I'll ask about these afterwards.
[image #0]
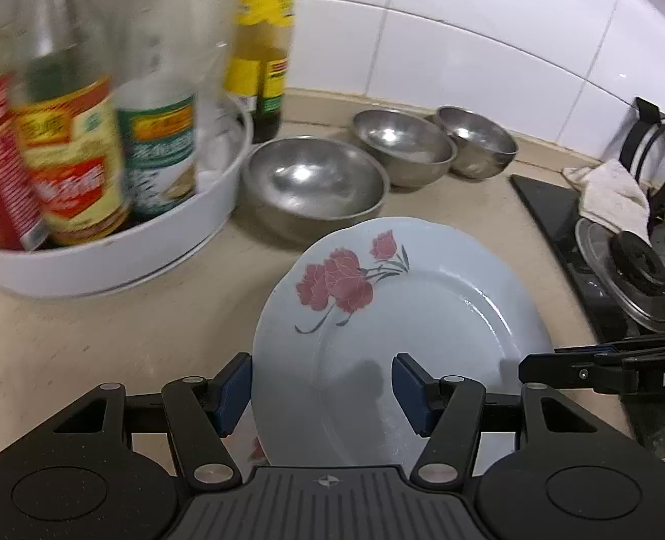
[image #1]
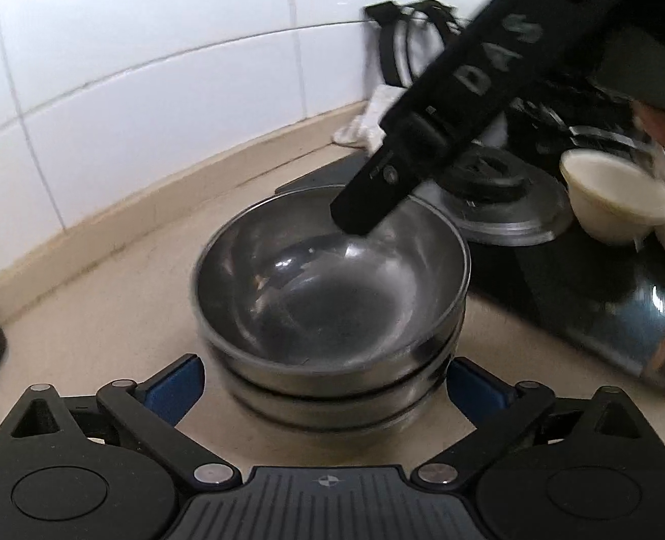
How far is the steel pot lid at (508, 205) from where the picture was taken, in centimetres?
32.2 centimeters
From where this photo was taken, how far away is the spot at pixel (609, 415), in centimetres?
7.2 centimeters
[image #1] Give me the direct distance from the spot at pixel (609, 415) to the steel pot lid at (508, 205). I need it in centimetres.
28.4 centimeters
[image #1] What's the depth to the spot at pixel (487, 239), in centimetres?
29.5 centimeters
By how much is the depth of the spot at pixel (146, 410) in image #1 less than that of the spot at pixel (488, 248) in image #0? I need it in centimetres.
28.6 centimeters
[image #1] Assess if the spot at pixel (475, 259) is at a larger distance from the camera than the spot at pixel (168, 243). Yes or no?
No
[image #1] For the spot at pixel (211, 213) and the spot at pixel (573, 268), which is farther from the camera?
The spot at pixel (211, 213)
